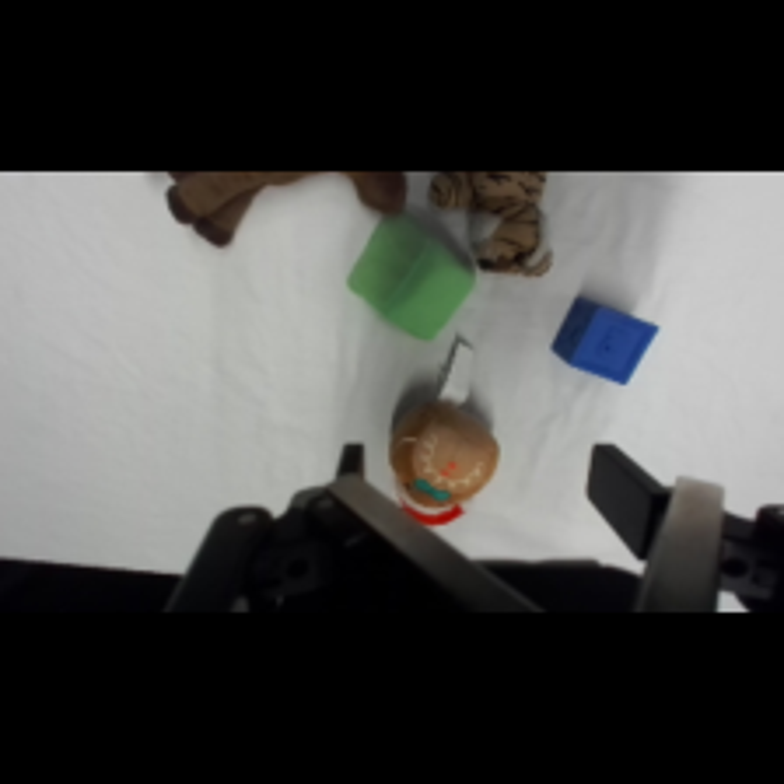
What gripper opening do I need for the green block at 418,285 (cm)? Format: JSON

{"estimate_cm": 9.7}

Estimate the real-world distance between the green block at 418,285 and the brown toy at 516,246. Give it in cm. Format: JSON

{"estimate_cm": 8.3}

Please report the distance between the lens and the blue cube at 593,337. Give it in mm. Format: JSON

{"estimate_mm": 352}

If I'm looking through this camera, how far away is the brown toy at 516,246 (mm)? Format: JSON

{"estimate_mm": 338}

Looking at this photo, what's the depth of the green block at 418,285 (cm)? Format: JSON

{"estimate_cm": 35.2}

